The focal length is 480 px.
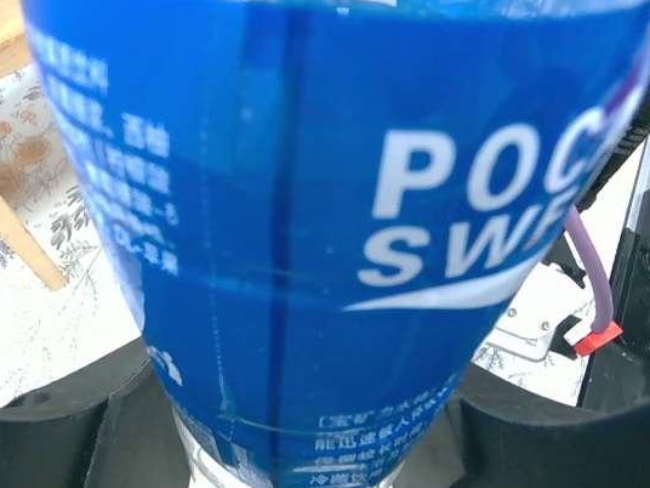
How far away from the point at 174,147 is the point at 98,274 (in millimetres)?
376

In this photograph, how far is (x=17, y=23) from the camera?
0.666 ft

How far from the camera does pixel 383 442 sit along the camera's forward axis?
7.3 cm

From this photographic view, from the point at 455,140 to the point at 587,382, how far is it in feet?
1.49

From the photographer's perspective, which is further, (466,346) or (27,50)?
(27,50)

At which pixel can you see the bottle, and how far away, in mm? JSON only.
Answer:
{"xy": [317, 202], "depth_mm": 44}

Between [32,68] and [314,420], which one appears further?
[32,68]

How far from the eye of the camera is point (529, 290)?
0.26 meters

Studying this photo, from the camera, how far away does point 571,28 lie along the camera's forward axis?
0.04m

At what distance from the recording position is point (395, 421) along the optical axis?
6.9 cm

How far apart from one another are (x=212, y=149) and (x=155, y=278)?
0.02m

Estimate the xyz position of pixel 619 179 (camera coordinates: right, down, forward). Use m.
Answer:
(0.320, -0.071, 0.536)

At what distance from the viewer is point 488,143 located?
0.04 m

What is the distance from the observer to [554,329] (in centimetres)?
26.0

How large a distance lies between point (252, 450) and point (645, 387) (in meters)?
0.48

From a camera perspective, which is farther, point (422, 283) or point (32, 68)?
point (32, 68)

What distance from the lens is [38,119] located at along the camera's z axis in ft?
1.40

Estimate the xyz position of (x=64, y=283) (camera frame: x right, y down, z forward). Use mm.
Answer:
(-209, 31, 367)
